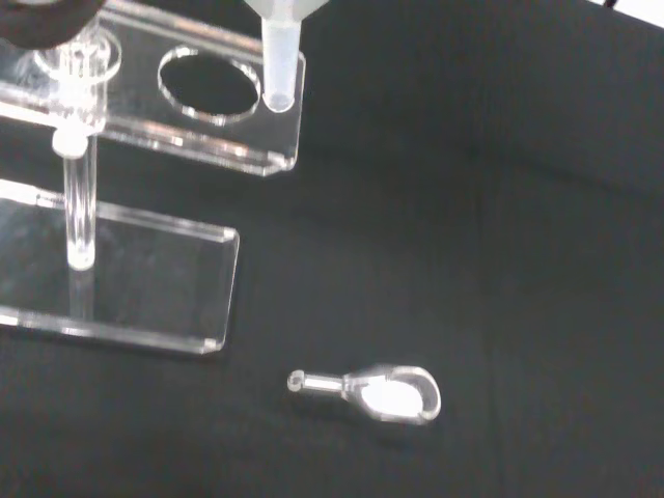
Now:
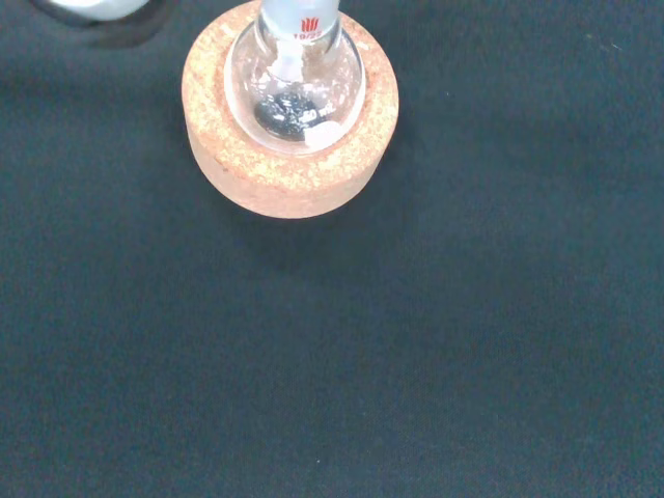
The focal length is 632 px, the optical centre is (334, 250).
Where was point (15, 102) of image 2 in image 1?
out of view
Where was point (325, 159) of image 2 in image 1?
out of view
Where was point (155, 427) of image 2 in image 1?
out of view
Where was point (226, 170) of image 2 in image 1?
out of view
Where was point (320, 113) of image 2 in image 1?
out of view
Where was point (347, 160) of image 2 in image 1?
out of view
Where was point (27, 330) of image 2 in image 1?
out of view
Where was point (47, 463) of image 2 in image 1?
out of view
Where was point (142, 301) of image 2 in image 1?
out of view
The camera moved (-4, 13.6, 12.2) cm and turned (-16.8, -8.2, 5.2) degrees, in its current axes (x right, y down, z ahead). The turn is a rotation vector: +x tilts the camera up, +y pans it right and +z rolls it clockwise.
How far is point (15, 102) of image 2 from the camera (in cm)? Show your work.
Match in image 1: out of view, so can't triangulate
Depth: about 24.0 cm
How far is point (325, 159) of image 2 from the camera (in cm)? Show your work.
Match in image 1: out of view, so can't triangulate
Depth: about 22.0 cm
